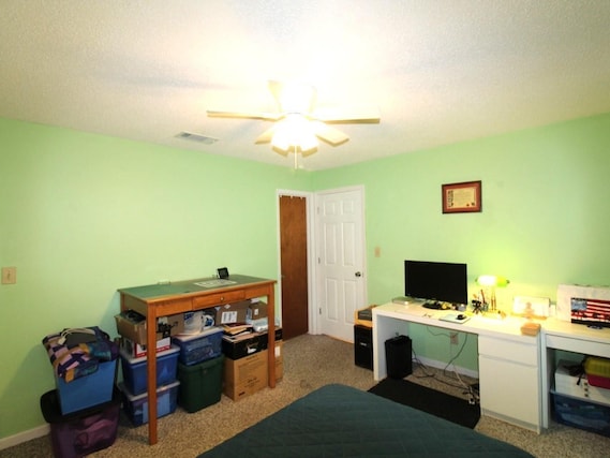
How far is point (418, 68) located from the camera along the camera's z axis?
1754 mm

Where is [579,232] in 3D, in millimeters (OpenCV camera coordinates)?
(2292, 27, 2628)

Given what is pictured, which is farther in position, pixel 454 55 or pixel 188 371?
pixel 188 371

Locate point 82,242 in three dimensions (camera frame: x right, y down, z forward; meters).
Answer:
(-1.89, 0.12, 2.73)

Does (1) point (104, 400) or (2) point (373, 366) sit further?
(2) point (373, 366)

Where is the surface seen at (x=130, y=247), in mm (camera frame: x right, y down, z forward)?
(-1626, 170, 2987)

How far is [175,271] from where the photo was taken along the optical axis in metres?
3.27

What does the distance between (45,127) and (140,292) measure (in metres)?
1.52

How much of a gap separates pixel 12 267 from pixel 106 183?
93 centimetres

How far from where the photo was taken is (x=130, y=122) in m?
2.57

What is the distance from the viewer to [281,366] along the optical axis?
330 cm

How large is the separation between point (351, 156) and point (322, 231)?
125 centimetres

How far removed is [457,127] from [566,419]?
2.47 metres

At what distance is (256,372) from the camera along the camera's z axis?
305 centimetres

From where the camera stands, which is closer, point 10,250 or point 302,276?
point 10,250

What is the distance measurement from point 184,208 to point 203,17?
7.48ft

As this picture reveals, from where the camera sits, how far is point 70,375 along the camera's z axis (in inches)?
83.5

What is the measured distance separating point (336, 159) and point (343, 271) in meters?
1.52

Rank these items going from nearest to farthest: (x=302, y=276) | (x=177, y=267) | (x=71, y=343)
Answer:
(x=71, y=343) < (x=177, y=267) < (x=302, y=276)

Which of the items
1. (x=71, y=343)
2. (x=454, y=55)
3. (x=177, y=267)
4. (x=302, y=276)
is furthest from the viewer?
(x=302, y=276)

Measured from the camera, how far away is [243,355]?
2.97m

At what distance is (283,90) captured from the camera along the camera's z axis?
1.57 meters

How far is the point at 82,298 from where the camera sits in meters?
2.72
